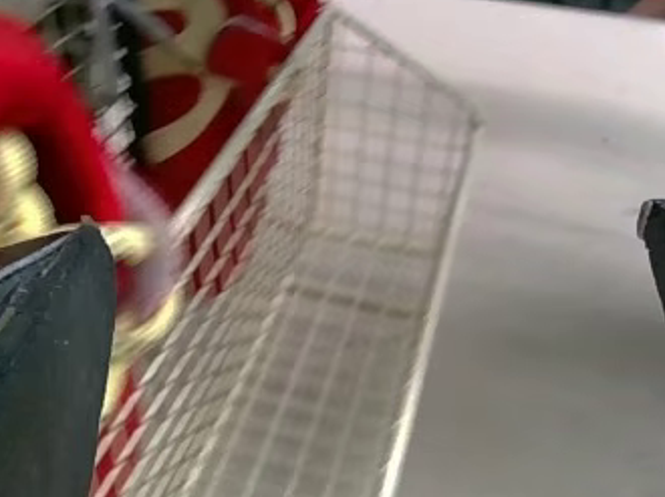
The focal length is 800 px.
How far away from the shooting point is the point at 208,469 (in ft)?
0.990

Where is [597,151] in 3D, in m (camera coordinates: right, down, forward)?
(0.173, -0.064, 0.522)

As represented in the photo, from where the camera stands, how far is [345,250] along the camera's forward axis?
1.371ft

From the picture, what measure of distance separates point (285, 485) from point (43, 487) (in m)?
0.236

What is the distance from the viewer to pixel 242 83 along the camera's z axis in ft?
0.913

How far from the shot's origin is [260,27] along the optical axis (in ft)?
0.887

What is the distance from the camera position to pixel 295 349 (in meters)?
0.359

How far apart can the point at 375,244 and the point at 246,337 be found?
0.100 meters

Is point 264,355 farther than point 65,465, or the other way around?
point 264,355

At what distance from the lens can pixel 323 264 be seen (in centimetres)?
40.7

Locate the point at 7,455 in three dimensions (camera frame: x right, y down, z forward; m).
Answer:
(-0.026, 0.017, 0.065)

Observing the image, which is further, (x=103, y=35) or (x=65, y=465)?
(x=103, y=35)

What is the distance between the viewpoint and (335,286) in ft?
1.293

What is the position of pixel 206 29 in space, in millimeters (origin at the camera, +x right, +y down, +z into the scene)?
(-42, -74, 262)

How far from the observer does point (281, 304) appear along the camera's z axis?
1.253ft

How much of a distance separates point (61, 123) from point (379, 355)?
0.819 ft

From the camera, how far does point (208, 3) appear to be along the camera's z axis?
0.847 ft

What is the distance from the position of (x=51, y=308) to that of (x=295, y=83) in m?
0.240

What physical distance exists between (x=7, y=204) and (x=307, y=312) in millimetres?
269

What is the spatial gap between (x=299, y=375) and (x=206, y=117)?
0.125 metres
